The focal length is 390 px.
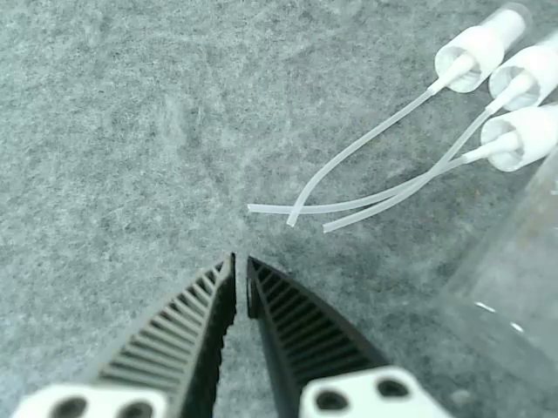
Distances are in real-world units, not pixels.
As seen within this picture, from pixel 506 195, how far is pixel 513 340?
0.057m

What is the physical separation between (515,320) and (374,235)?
0.061 metres

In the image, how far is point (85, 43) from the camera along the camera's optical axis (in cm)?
19.6

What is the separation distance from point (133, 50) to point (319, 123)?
9.8 centimetres

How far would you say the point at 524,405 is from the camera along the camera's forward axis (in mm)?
142

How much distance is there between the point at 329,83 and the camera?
0.597ft

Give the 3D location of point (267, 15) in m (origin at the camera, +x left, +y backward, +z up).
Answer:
(0.006, -0.194, 0.097)

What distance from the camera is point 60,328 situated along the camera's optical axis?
16.1 centimetres

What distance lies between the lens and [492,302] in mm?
153

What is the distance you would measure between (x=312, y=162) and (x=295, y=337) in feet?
0.310

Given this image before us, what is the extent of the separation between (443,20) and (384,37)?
3.0 centimetres

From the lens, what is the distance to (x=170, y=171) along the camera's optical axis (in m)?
0.175

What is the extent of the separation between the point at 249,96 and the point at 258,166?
35 millimetres

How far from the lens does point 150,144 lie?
179 millimetres

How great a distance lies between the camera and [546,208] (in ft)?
0.517

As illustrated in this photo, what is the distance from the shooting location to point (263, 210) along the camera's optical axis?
16.8 cm

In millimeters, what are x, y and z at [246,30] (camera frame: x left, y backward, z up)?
(16, -192, 88)

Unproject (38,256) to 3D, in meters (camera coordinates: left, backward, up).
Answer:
(0.103, -0.170, -0.019)
